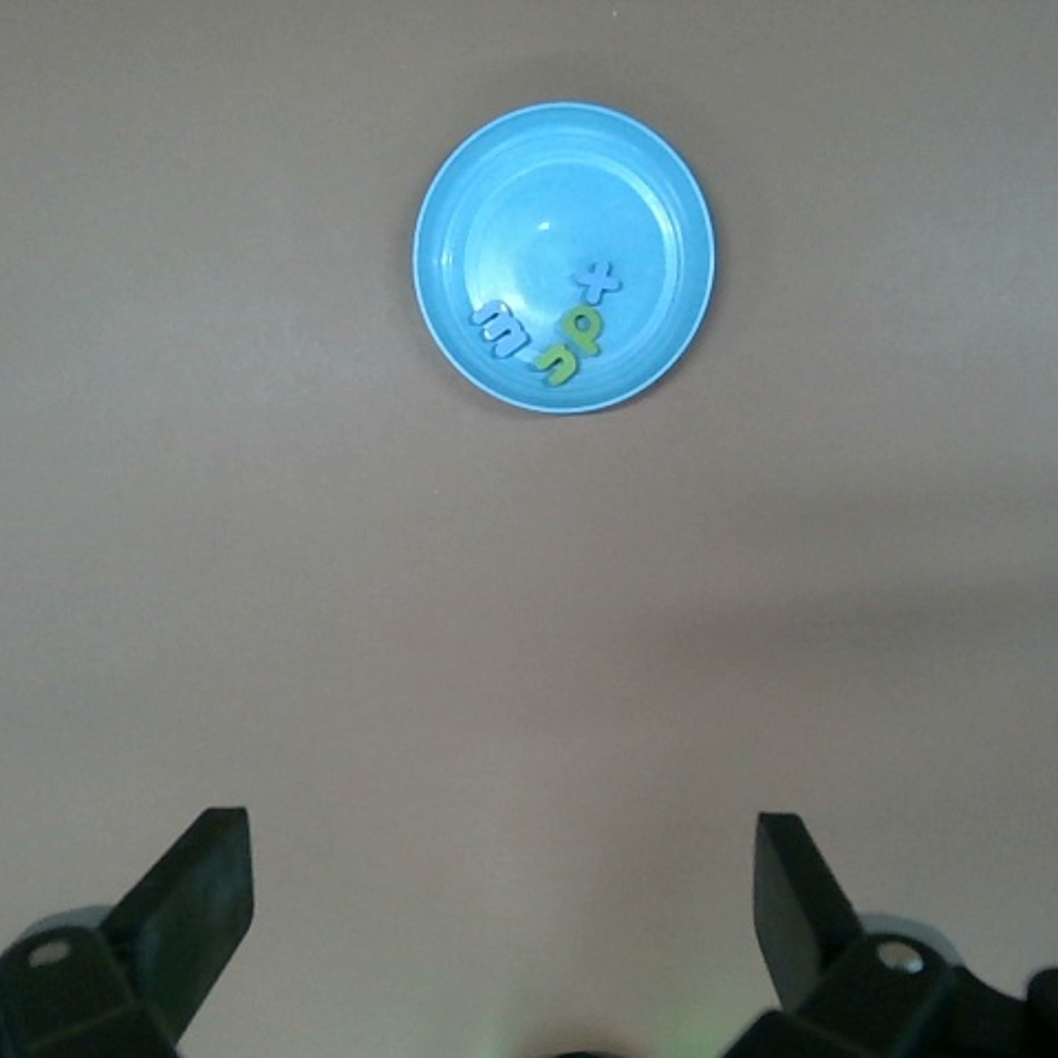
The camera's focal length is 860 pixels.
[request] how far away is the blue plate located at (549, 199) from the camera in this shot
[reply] Approximately 57.9 centimeters.
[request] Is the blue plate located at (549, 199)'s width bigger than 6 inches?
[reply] yes
